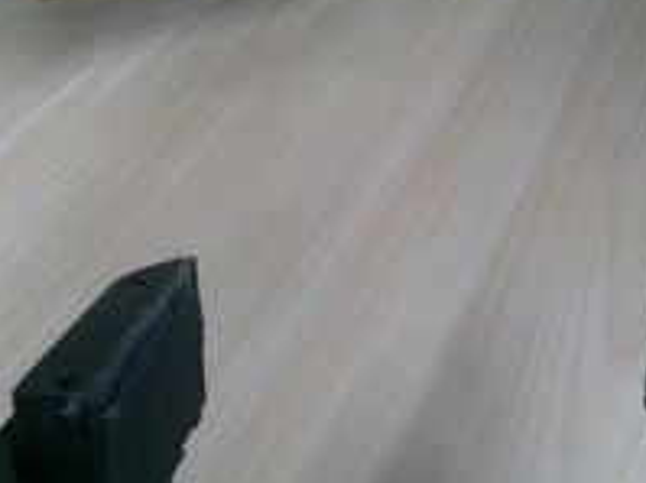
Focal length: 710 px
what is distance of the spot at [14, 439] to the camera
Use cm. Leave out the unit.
6.9
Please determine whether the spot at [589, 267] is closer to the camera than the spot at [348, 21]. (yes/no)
Yes.
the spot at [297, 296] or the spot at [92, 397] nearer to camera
spot at [92, 397]
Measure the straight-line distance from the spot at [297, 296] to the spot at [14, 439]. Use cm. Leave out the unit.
9.8
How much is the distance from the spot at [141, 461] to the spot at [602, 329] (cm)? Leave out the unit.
12.4
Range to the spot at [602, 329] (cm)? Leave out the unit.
16.5
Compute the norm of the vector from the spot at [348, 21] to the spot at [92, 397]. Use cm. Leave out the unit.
17.9
